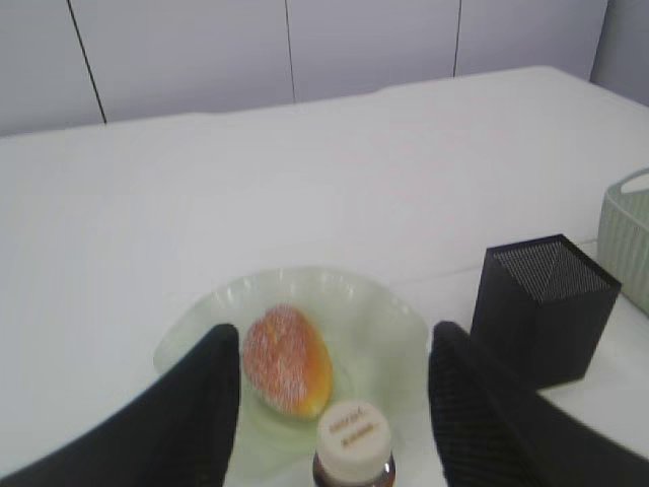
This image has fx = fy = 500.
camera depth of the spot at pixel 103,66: 97.6 cm
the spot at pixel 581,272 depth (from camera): 40.5 cm
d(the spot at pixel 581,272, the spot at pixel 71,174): 72.0 cm
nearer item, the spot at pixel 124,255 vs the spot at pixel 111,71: the spot at pixel 124,255
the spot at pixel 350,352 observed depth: 45.2 cm
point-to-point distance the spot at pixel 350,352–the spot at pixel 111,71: 80.8 cm
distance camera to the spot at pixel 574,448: 6.9 cm
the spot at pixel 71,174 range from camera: 78.3 cm
